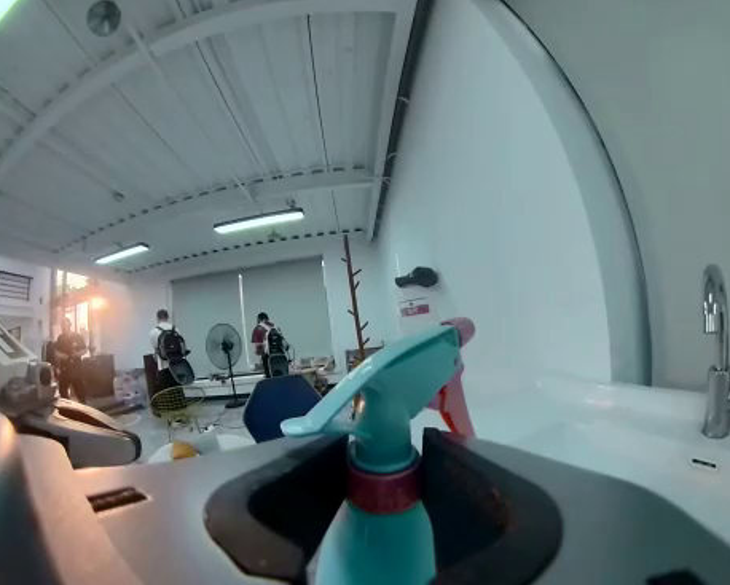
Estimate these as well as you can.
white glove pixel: no white glove in this image
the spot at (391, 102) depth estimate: 1.66 m
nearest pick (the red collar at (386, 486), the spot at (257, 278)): the red collar at (386, 486)
